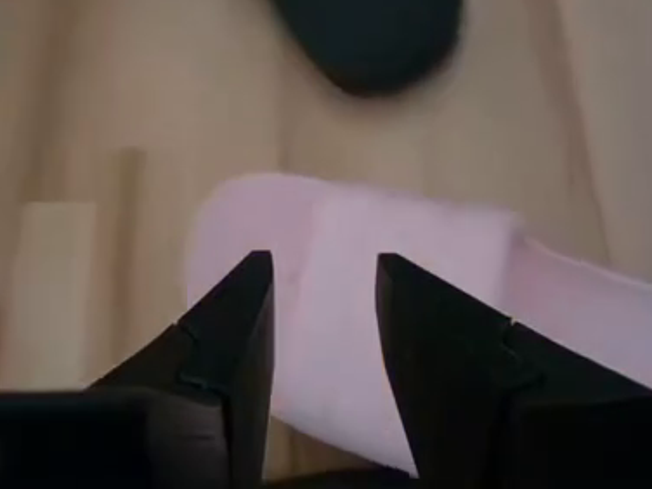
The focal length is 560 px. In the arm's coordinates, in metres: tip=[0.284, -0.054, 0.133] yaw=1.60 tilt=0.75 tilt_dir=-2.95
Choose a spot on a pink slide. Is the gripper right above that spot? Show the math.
Pink slide: pixel (344, 293)
Spot straight below the gripper: (345, 343)
Offset right in the image ≈ 0.001 m
Offset up in the image ≈ 0.018 m
Image right, in the arm's axes = (cos(yaw), sin(yaw)) = (cos(1.60), sin(1.60)) = (-0.029, 1.000)
Image up, in the arm's axes = (-sin(yaw), cos(yaw)) = (-1.000, -0.029)
Move = offset right × image right + offset up × image up = 0.001 × (-0.029, 1.000) + 0.018 × (-1.000, -0.029) = (-0.018, 0.000) m
Target = tip + move = (0.284, -0.054) + (-0.018, 0.000) = (0.266, -0.054) m
Distance to move = √((-0.018)² + 0.000²) = 0.018 m
Lined up (within 0.02 m)? 0.018 < 0.02, so yes
